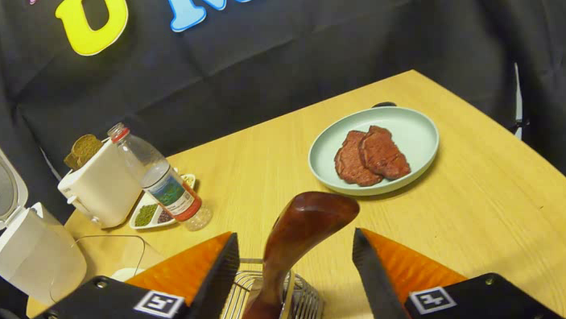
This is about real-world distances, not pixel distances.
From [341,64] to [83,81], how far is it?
3.000ft

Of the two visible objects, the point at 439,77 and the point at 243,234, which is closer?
the point at 243,234

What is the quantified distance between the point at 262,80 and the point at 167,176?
1.609 feet

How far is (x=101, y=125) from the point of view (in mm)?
801

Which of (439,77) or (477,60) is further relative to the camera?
(439,77)

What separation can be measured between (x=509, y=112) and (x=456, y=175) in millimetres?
516

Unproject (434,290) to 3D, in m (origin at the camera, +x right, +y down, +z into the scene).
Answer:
(0.054, 0.058, 0.072)

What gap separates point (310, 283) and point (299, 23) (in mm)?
695

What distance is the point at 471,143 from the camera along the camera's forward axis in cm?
29.7

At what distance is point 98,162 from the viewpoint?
482mm

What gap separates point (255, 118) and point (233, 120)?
72 mm

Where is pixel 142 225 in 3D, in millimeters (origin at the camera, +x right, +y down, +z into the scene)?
(-286, 162, 462)

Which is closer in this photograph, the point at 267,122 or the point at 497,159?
the point at 497,159

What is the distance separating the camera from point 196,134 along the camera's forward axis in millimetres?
840

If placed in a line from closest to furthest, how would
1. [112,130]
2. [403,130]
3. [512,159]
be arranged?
1. [512,159]
2. [112,130]
3. [403,130]

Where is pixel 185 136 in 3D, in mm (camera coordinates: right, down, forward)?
(-336, -82, 845)

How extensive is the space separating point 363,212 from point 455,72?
610mm

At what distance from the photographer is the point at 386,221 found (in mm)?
280

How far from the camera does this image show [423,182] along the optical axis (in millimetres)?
295

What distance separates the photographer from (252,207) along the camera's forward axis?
0.404 m

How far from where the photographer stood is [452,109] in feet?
1.218

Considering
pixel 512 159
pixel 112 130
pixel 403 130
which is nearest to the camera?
pixel 512 159

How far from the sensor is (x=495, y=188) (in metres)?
0.227
